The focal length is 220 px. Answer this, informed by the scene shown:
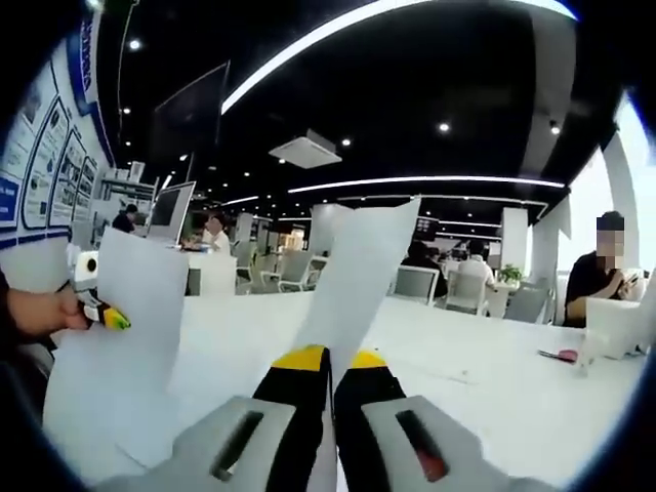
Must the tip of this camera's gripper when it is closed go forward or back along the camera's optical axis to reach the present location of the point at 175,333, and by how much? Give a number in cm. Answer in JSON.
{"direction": "forward", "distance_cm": 9.0}

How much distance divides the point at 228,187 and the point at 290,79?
162.65 inches

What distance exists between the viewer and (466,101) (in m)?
1.801

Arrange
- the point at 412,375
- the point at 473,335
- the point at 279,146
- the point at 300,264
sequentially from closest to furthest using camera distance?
the point at 412,375 < the point at 473,335 < the point at 300,264 < the point at 279,146

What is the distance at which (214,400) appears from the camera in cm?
19.2

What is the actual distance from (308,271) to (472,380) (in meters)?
2.165

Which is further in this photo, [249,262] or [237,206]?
[237,206]

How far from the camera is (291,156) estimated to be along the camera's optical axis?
3.439 meters

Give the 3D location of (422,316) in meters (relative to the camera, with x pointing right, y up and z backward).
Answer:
(0.354, -0.254, -0.727)

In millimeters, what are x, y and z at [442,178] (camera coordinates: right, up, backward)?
(2241, 1376, -3668)

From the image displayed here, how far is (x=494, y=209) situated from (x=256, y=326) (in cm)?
648.8

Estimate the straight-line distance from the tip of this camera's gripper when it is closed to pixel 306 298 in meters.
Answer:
0.728

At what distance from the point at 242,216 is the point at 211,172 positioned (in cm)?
151.6

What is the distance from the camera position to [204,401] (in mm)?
183

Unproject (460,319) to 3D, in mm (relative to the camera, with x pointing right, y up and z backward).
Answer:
(504, -269, -679)

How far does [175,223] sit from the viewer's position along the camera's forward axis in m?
0.646

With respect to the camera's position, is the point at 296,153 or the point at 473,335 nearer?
the point at 473,335

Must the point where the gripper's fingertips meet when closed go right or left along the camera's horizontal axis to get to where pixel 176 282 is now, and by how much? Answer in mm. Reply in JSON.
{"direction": "left", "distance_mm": 206}

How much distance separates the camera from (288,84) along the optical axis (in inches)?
82.29

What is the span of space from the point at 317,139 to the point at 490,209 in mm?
5023

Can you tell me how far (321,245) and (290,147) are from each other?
9.281ft

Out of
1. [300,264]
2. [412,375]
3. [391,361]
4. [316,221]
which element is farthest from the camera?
[316,221]

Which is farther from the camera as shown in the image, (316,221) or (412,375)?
(316,221)

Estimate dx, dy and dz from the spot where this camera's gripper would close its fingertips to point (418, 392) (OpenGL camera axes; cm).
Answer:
(13.0, -16.9, -13.3)

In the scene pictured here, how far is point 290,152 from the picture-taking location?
10.760ft

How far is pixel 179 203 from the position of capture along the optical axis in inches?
26.13

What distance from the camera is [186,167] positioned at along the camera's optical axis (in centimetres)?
407.1
